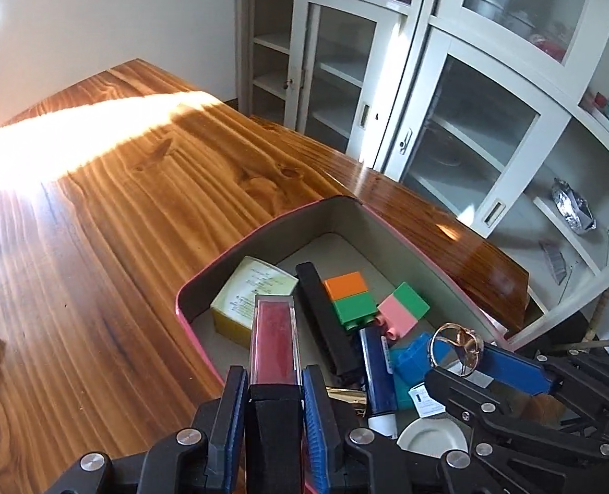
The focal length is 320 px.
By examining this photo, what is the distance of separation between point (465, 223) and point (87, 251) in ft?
3.403

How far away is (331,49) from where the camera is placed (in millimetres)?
1038

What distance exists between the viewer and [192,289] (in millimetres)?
206

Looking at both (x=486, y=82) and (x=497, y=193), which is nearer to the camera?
(x=486, y=82)

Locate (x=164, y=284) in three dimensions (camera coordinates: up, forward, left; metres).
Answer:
(-0.031, 0.261, 0.123)

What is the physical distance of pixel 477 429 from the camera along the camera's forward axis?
10.4 centimetres

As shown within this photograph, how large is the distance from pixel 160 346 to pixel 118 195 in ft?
0.639

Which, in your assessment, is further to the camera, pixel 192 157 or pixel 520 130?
pixel 520 130

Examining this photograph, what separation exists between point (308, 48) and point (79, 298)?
1.173m

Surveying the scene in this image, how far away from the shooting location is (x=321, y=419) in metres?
0.082

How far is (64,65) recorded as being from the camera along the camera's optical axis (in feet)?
2.542

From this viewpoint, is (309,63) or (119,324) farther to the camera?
(309,63)

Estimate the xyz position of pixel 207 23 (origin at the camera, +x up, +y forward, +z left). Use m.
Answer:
(0.985, 1.090, 0.373)

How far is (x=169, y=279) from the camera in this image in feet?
0.869

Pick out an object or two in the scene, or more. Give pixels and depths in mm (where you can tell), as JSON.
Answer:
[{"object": "black cap", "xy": [274, 448], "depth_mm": 88}, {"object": "pink box", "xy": [193, 331]}, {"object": "wooden table", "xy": [68, 237], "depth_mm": 277}]

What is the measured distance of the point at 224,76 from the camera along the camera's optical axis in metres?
1.364

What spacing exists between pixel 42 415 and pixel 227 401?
22.5cm

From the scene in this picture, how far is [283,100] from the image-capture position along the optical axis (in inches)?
56.62
